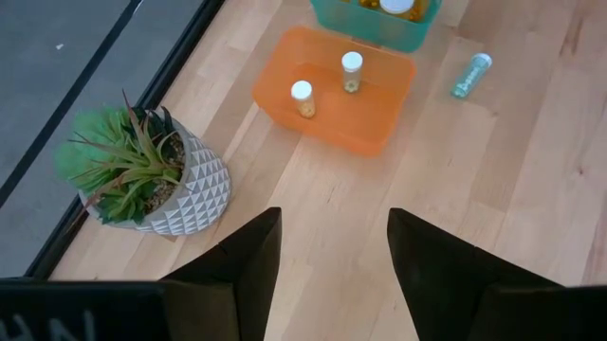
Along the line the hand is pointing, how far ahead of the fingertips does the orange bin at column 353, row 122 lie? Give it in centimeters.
34.3 centimeters
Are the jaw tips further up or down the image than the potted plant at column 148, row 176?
down
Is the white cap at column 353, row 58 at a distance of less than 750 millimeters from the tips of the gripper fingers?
yes
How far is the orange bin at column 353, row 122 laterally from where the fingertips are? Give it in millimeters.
56 millimeters to the right
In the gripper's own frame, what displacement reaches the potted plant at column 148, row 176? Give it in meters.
0.162 meters to the left, 0.048 meters down, 0.178 meters forward
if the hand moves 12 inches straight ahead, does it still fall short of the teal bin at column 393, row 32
yes
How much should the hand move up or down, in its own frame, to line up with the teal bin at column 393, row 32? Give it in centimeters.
9.6 centimeters up
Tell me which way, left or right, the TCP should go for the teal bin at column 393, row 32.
right
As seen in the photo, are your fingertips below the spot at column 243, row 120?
yes
